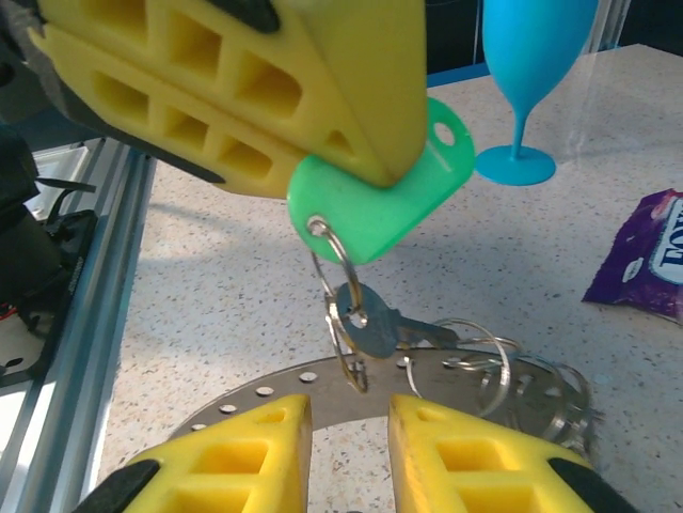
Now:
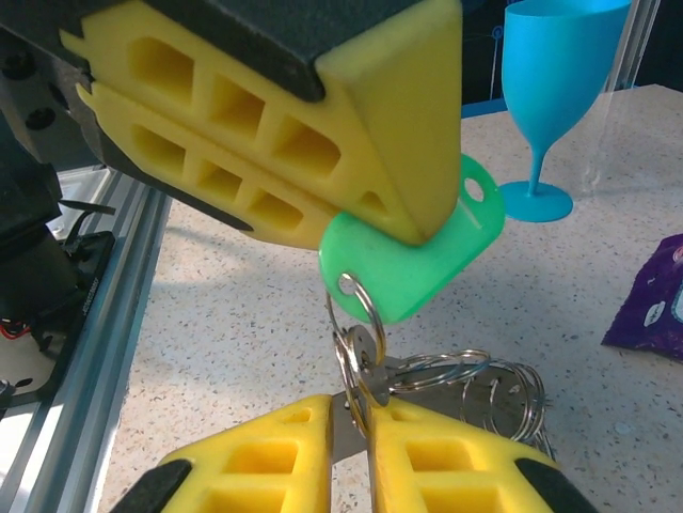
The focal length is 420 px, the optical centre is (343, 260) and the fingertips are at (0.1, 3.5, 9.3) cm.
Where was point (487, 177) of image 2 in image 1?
[457, 122]
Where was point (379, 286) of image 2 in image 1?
[348, 228]
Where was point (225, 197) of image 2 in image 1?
[193, 147]
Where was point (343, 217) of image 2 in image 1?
[310, 160]
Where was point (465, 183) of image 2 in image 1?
[435, 127]
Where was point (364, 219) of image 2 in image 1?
[332, 162]
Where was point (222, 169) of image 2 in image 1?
[187, 116]
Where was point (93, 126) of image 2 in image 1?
[51, 75]
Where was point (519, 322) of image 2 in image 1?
[503, 283]
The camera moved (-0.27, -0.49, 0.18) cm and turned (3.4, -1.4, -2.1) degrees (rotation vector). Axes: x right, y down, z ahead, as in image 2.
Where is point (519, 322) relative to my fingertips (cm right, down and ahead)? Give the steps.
Same point in image 1: (503, 283)
Lens distortion: small
Without the rotation = (503, 283) rotated by (-3.4, 1.4, 2.1) degrees = (514, 315)
Shift in y = 315 - 322 = -7 px, too small to triangulate
Estimated depth ≈ 28.8 cm
Right of the camera = (x - centre x) * depth / focal length = (519 - 343) * 28.8 / 420 = 12.1 cm
Down from the camera = (y - centre y) * depth / focal length = (322 - 260) * 28.8 / 420 = 4.3 cm
From the fingertips = (right, down, depth) - fingertips = (12.1, 4.3, 28.8) - (0.1, 3.5, 9.3) = (12.0, 0.8, 19.5) cm
Is that point where the fingertips would close? no
